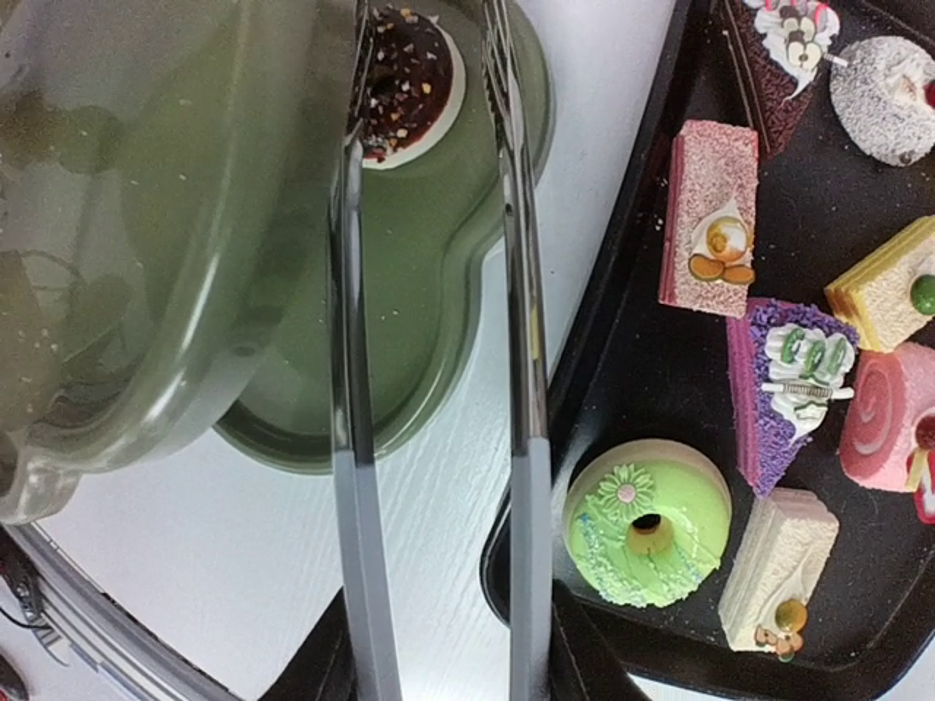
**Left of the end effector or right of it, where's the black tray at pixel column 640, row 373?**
right

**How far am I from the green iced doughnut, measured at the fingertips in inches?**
roughly 4.0 inches

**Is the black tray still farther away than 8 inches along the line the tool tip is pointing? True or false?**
false

